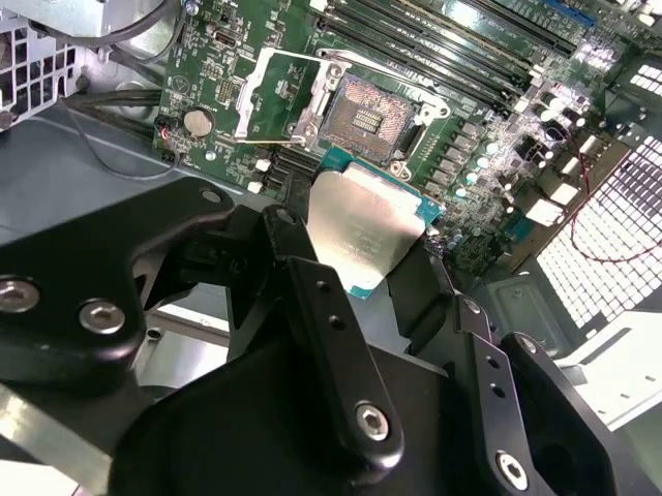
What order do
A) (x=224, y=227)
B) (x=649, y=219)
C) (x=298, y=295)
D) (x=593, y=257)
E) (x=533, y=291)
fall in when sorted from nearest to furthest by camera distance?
(x=298, y=295)
(x=224, y=227)
(x=649, y=219)
(x=593, y=257)
(x=533, y=291)

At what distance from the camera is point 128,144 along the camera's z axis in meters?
0.316

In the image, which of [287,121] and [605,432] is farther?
[287,121]

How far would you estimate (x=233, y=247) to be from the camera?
105 millimetres

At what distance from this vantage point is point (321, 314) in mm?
78

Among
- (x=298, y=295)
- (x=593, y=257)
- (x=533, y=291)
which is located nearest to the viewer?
(x=298, y=295)

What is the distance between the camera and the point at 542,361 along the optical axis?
10.6 cm

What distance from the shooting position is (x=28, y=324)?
2.16 inches

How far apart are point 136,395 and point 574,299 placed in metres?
0.287

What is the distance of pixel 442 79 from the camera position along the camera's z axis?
27.9 cm

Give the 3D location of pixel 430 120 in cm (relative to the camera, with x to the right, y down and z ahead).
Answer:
(7.2, -9.0, 29.2)

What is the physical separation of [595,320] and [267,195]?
0.248m

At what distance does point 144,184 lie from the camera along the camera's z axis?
0.289 meters

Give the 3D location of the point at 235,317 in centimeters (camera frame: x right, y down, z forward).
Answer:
(-2.4, 1.8, 10.4)

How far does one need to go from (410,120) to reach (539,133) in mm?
97

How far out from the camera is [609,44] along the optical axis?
264 mm

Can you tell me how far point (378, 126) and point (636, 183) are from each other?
0.172 m

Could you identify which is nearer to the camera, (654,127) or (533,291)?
(654,127)

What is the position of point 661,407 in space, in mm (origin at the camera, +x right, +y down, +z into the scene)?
(383, 187, 468)

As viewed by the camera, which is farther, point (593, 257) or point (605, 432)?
point (593, 257)

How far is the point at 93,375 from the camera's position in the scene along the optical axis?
0.057 meters

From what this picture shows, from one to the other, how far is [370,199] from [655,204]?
211 mm

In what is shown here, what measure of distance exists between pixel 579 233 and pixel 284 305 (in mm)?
277
